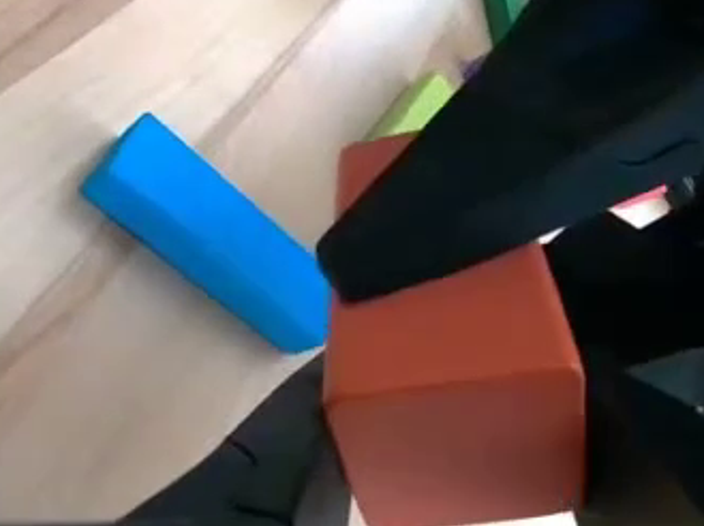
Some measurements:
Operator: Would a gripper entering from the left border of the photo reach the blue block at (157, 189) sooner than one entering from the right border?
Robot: yes
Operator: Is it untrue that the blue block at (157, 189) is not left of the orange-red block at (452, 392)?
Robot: yes
